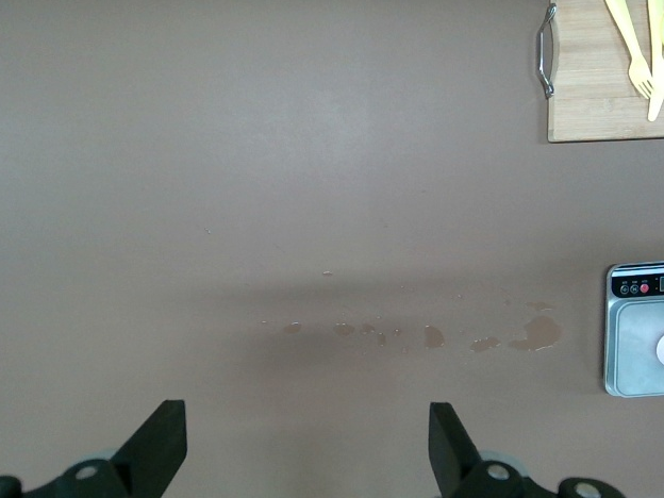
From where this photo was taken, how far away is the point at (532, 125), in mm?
about 571 mm
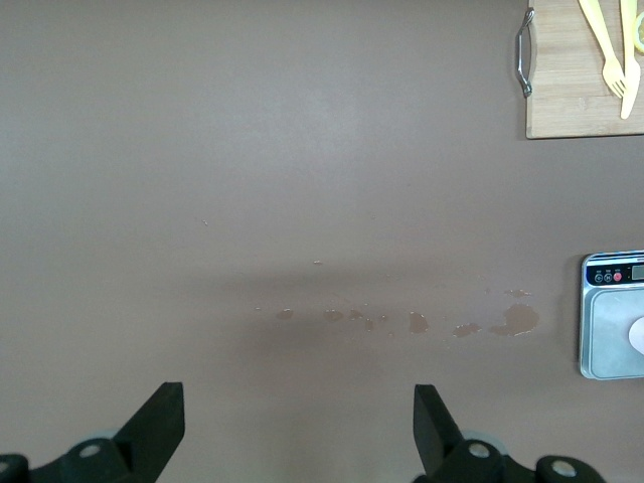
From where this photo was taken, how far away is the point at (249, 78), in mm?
about 554 mm
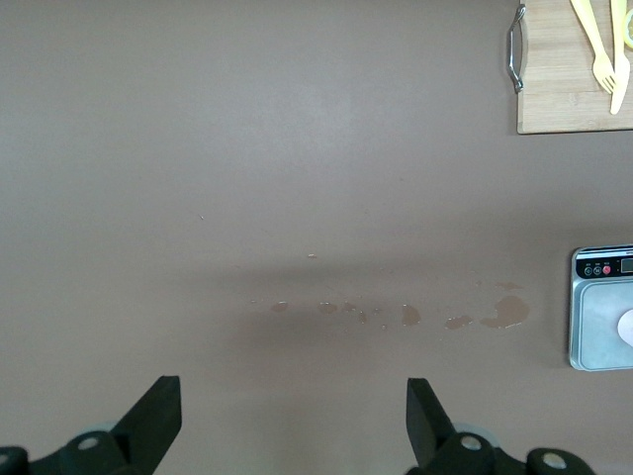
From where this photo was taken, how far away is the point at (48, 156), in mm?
about 564 mm
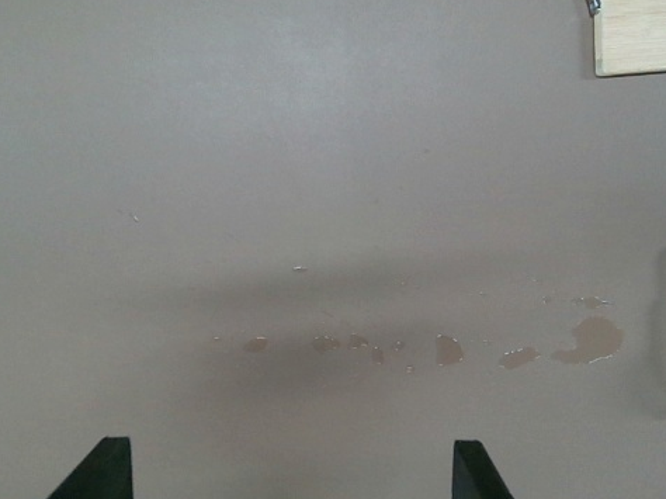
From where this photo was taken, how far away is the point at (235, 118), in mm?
about 548 mm
